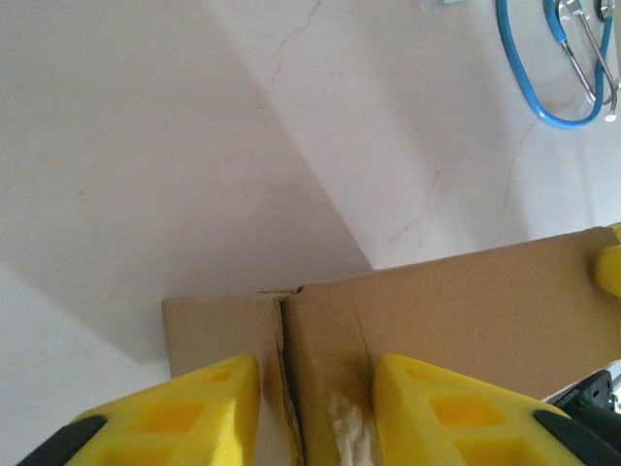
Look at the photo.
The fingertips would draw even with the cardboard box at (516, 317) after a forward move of 3.1 centimetres.
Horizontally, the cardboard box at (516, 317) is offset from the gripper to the right.
